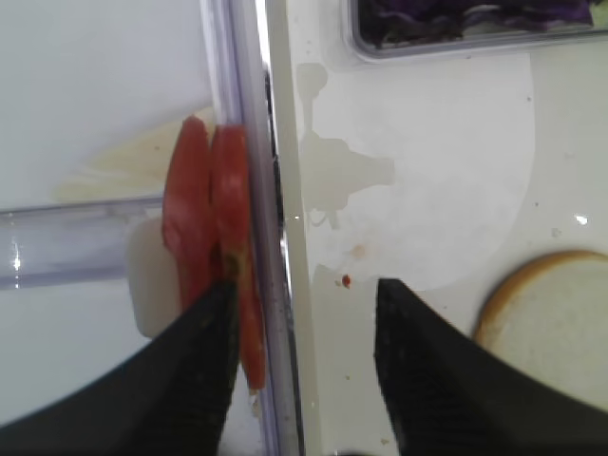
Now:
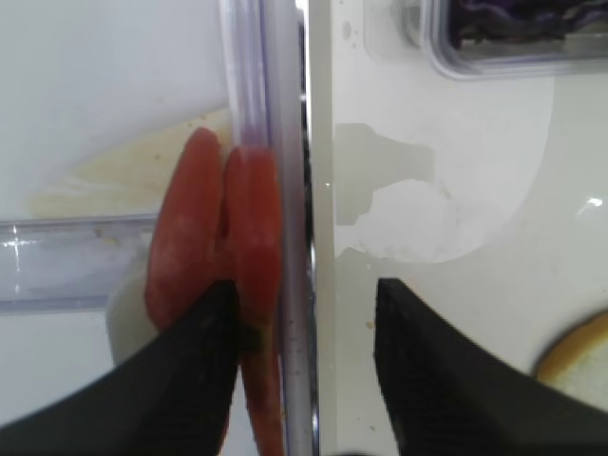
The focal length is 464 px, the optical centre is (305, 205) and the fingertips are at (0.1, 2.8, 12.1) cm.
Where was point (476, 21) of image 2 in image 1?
[394, 28]
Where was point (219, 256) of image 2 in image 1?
[208, 209]
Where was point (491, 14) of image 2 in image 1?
[399, 19]
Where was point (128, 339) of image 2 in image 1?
[145, 267]
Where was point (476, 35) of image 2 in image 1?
[396, 39]
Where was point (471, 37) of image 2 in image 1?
[393, 41]
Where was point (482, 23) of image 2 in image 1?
[399, 28]
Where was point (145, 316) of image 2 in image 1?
[162, 245]
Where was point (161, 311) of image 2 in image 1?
[173, 241]
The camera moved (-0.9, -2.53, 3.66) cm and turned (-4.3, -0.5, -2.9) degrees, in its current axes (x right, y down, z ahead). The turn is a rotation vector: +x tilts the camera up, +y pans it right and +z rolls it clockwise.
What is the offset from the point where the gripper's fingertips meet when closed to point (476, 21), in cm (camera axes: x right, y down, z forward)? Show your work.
Match in image 1: (394, 28)
Lens distortion: small
Without the rotation = (394, 28) rotated by (4.3, 0.5, 2.9) degrees = (411, -8)
Parallax in x = 411 − 476 = -65 px
Pixels from centre = 411 − 305 = 106 px
Depth = (focal length × move right − pixels from centre × move ahead) / parallax = (464 × (-0.9) − 106 × 3.66) / (-65) = (-417.6 − 387.96) / (-65) = -805.56 / (-65) = 12.4 cm
Right of the camera = (x − centre x) × depth / focal length = (476 − 305) × 12.4 / 464 = 4.6 cm
Down from the camera = (y − centre y) × depth / focal length = (21 − 205) × 12.4 / 464 = -4.9 cm
Offset = (right, down, depth) − fingertips = (4.6, -4.9, 12.4) − (0.1, 2.8, 12.1) = (4.5, -7.7, 0.3) cm
Is that point where the fingertips would close? no
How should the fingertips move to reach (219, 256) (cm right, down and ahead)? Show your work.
Match in image 1: (208, 209)
Lens distortion: small
Without the rotation = (208, 209) rotated by (4.3, 0.5, 2.9) degrees = (213, 169)
Parallax in y = 169 − 256 = -87 px
Pixels from centre = 169 − 205 = -36 px
Depth = (focal length × move down − pixels from centre × move ahead) / parallax = (464 × (-2.53) − (-36) × 3.66) / (-87) = (-1173.92 − (-131.76)) / (-87) = -1042.16 / (-87) = 12.0 cm
Right of the camera = (x − centre x) × depth / focal length = (219 − 305) × 12.0 / 464 = -2.2 cm
Down from the camera = (y − centre y) × depth / focal length = (256 − 205) × 12.0 / 464 = 1.3 cm
Offset = (right, down, depth) − fingertips = (-2.2, 1.3, 12.0) − (0.1, 2.8, 12.1) = (-2.3, -1.5, -0.1) cm
Is that point where the fingertips would close? maybe
